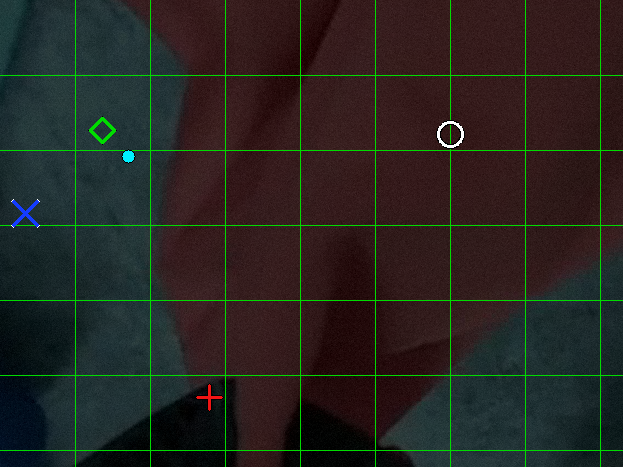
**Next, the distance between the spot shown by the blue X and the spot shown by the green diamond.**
I'd say 2.3 centimeters.

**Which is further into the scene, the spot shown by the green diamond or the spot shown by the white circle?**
The spot shown by the green diamond lies farther out.

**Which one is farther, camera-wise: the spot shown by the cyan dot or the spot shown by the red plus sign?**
The spot shown by the cyan dot, it's more distant.

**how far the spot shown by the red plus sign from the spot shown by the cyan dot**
~7.5 centimeters

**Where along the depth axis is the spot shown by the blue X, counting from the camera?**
It's about 19.3 centimeters away.

